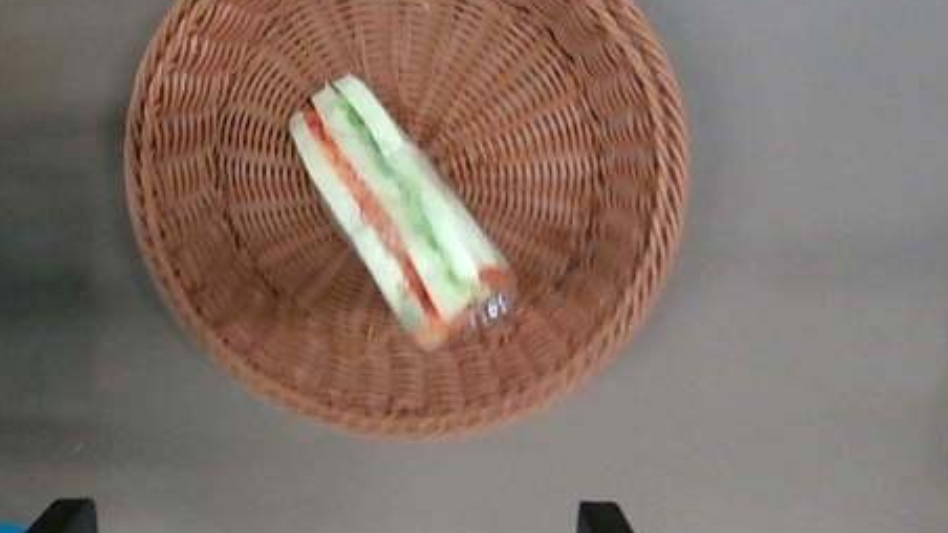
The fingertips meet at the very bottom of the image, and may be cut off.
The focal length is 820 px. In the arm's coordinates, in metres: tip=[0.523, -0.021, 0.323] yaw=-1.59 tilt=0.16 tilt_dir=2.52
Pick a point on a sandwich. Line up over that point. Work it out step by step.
Sandwich: at (399, 210)
Spot straight below the gripper: (419, 221)
Error right in the image ≈ -0.010 m
Error up in the image ≈ 0.003 m
Image right, in the arm's axes = (cos(yaw), sin(yaw)) = (cos(-1.59), sin(-1.59)) = (-0.019, -1.000)
Image up, in the arm's axes = (-sin(yaw), cos(yaw)) = (1.000, -0.019)
Move = error right × image right + error up × image up = -0.010 × (-0.019, -1.000) + 0.003 × (1.000, -0.019) = (0.003, 0.010) m
New position = tip + move = (0.523, -0.021) + (0.003, 0.010) = (0.526, -0.011) m
Distance to move = √(0.003² + 0.010²) = 0.010 m
Already lined up (within 0.02 m)? 0.010 < 0.02, so yes
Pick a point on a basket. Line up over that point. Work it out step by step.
Basket: at (179, 221)
Spot straight below the gripper: (419, 221)
Error right in the image ≈ -0.139 m
Error up in the image ≈ -0.018 m
Image right, in the arm's axes = (cos(yaw), sin(yaw)) = (cos(-1.59), sin(-1.59)) = (-0.019, -1.000)
Image up, in the arm's axes = (-sin(yaw), cos(yaw)) = (1.000, -0.019)
Move = error right × image right + error up × image up = -0.139 × (-0.019, -1.000) + (-0.018) × (1.000, -0.019) = (-0.015, 0.139) m
New position = tip + move = (0.523, -0.021) + (-0.015, 0.139) = (0.508, 0.118) m
Distance to move = √((-0.015)² + 0.139²) = 0.140 m
Already lined up (within 0.02 m)? 0.140 ≥ 0.02, so no
